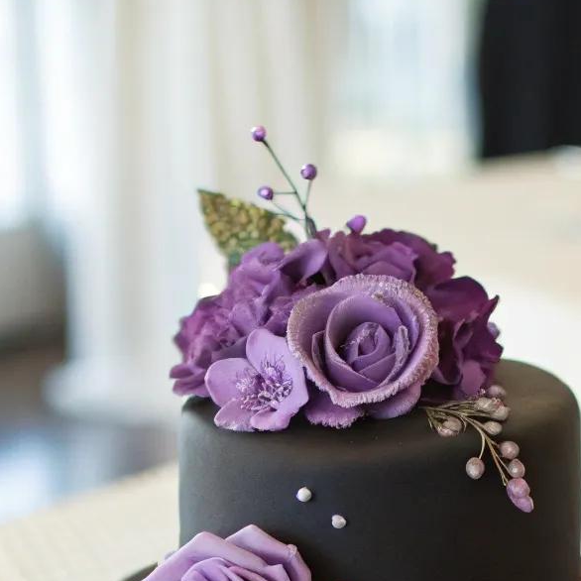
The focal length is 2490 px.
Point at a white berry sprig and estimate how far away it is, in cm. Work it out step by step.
Position in the image: (489, 438)
Endpoints: (456, 402), (532, 505)
Size in pixels = sqrt((532 - 456)**2 + (505 - 402)**2) = 128 px
Actual size ~ 4.9 cm
Depth = focal length * actual size / size in pixels = 2490 * 4.9 / 128 = 95.3 cm
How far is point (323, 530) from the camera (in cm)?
93.5
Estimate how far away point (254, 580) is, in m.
0.907
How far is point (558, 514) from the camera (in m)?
0.988
